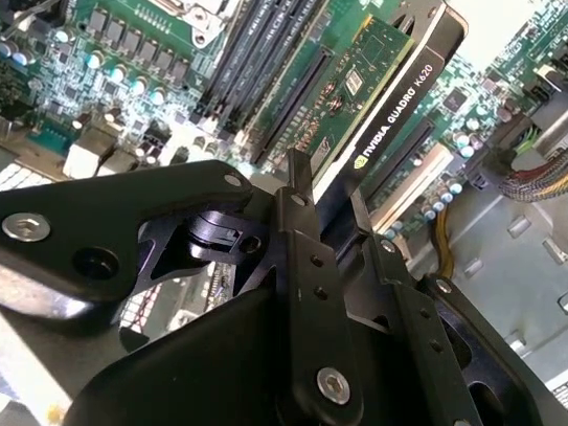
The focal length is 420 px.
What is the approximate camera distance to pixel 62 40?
244mm

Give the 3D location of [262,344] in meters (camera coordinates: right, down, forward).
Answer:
(-0.004, 0.023, 0.073)

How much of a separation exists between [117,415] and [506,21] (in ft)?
0.861

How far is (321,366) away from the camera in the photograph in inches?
2.60

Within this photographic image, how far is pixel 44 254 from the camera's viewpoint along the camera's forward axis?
0.064 metres

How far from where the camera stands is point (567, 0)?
0.223 meters

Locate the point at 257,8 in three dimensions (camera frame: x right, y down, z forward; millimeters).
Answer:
(-15, -116, 232)

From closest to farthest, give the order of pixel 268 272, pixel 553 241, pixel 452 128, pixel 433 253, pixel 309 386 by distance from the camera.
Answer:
pixel 309 386 → pixel 268 272 → pixel 553 241 → pixel 452 128 → pixel 433 253

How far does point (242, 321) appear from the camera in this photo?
2.99 inches

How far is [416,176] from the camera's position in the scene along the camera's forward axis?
27.8 cm

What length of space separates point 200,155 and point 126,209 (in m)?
0.207

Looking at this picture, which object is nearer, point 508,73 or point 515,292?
point 515,292

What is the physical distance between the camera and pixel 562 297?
19.7 cm

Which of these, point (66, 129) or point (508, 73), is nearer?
point (508, 73)

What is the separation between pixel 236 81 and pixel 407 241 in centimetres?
17.5

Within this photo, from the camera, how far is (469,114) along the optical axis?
263 mm

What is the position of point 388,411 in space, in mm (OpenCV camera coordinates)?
(18, 34, 71)

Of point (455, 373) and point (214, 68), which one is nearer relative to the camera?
point (455, 373)

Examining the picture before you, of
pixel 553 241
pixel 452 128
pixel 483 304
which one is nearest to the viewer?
pixel 553 241

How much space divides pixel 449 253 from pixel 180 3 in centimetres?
22.8

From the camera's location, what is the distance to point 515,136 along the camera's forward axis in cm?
24.7

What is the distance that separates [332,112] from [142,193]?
0.253ft

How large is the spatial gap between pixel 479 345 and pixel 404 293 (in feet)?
0.082
